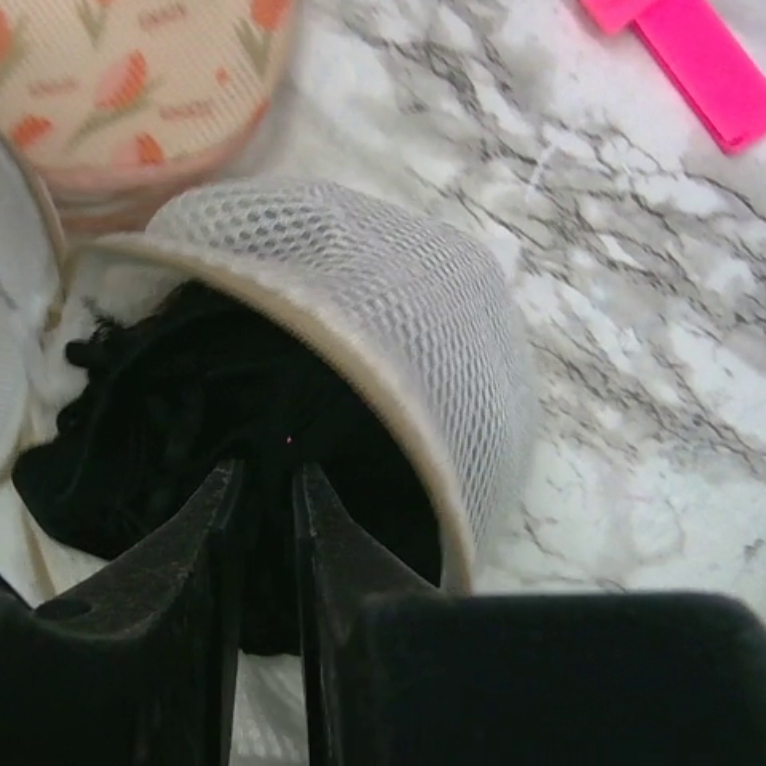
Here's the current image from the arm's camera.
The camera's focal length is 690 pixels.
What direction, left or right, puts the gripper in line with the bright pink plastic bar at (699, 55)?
right
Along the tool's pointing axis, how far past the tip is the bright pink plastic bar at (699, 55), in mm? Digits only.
187
